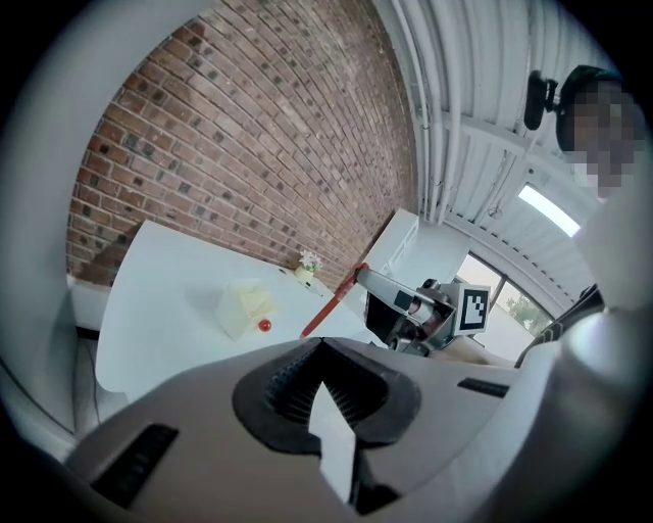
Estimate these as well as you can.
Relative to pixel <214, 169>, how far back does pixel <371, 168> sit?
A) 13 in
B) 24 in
B
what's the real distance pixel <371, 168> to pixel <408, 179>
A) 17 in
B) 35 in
B
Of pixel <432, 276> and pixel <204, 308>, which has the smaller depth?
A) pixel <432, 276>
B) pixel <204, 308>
B
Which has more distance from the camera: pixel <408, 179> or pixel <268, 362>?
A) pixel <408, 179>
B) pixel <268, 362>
A
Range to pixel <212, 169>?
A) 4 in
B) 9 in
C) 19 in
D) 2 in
C
